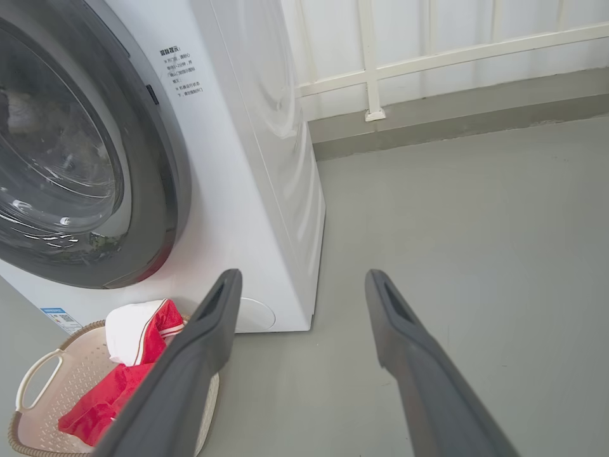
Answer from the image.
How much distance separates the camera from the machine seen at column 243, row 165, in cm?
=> 35.7 centimeters.
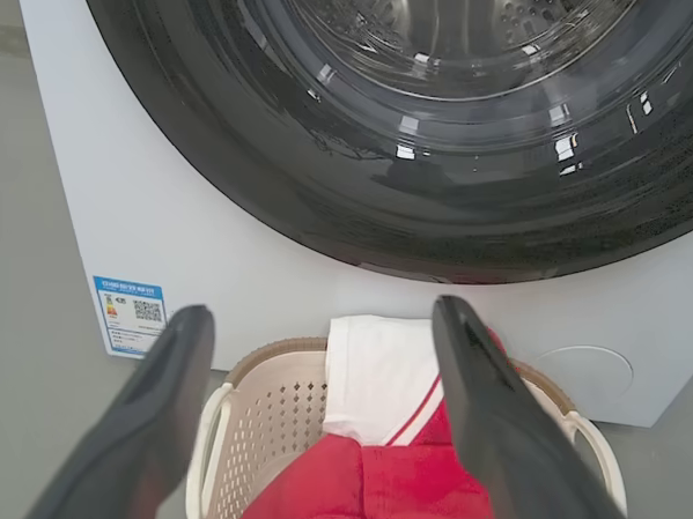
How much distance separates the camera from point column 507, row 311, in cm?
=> 49.9 centimeters.
